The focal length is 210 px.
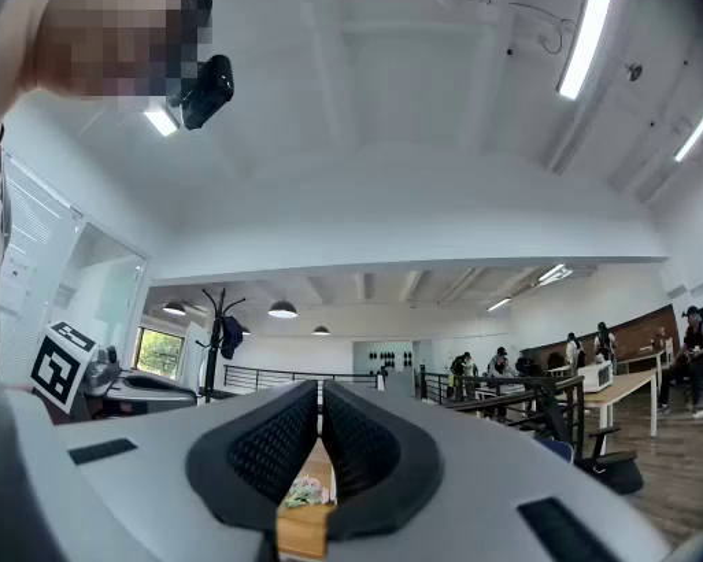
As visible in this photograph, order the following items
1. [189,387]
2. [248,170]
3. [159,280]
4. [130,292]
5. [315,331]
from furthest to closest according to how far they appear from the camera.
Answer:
[315,331]
[248,170]
[159,280]
[130,292]
[189,387]

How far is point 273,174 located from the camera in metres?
2.329

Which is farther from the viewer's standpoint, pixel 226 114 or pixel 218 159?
pixel 218 159

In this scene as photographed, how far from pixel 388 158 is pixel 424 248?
122.3 centimetres

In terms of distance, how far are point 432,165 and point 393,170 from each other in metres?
0.449

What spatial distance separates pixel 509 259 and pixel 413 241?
0.914m

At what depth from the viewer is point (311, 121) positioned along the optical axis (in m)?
1.958

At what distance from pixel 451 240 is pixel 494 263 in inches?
18.64

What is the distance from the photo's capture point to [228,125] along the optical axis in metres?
1.785

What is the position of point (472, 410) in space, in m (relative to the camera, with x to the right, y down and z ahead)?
(0.915, 0.943, 1.303)

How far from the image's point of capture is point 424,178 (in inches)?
80.65

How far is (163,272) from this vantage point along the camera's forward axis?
1.962 m

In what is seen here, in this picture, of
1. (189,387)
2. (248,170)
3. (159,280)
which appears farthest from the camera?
(248,170)

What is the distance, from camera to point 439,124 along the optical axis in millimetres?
1972

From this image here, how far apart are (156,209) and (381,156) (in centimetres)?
302.1

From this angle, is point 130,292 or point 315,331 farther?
point 315,331

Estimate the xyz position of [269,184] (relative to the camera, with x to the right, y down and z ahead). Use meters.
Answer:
(-0.982, -1.195, 2.274)

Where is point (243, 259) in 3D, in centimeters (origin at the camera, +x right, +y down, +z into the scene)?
(-107.9, -21.8, 189.5)

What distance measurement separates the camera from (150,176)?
1.945 metres

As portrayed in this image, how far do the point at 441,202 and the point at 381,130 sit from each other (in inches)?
43.36

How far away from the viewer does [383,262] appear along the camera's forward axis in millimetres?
1744

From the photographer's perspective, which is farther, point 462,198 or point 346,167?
point 346,167

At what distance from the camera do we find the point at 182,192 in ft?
7.880
